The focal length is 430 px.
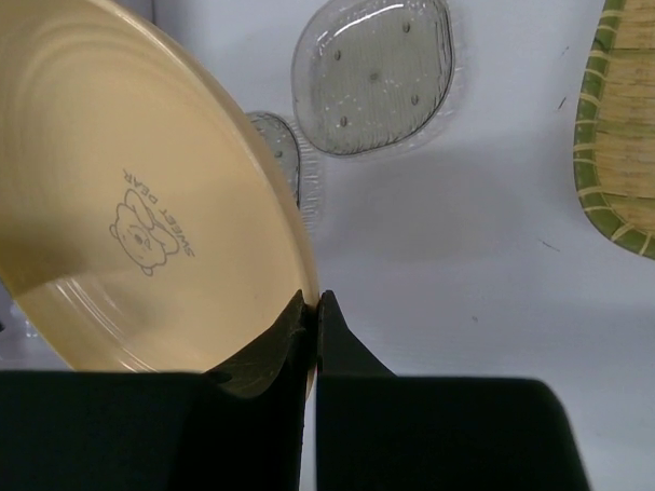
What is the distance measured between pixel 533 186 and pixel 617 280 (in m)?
0.08

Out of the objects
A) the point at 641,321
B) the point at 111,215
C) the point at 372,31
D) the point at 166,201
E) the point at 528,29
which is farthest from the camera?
the point at 372,31

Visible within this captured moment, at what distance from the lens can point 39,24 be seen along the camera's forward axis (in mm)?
153

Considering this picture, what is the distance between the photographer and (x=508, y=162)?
11.74 inches

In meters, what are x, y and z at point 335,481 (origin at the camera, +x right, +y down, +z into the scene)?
(0.001, 0.016, 0.029)

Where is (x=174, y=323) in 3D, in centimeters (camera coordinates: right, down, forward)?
(-7.7, 3.9, 21.2)

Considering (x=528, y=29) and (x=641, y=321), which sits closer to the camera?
(x=641, y=321)

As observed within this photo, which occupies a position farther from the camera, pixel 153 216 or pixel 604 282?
pixel 604 282

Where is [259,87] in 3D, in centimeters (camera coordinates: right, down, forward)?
(-6.8, -15.7, 42.3)

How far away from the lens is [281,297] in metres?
0.16

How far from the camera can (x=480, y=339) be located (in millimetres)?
300

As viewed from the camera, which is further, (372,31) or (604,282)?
(372,31)

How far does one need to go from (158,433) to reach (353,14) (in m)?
0.41

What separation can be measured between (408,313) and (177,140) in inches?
8.97

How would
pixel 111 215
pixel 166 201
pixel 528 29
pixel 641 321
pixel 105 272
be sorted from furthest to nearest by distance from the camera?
pixel 528 29 > pixel 641 321 > pixel 105 272 > pixel 111 215 > pixel 166 201

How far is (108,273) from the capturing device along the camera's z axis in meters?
0.22

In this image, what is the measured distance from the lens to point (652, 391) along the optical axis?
9.81 inches

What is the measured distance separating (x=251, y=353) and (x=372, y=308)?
0.26 m

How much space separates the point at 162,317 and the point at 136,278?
0.02 meters

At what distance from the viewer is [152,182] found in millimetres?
175

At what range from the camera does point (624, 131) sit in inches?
9.75

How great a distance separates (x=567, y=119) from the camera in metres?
0.28

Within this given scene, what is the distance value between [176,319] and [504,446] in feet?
0.66
